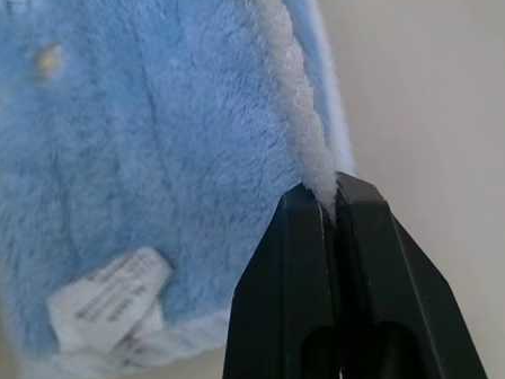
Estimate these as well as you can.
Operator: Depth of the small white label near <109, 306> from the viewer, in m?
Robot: 0.110 m.
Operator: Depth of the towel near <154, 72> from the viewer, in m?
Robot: 0.124 m.
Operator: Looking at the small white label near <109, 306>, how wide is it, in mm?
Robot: 18 mm.
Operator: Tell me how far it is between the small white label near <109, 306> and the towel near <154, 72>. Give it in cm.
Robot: 6.3 cm.
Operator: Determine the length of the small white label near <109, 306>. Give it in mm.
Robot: 28 mm.
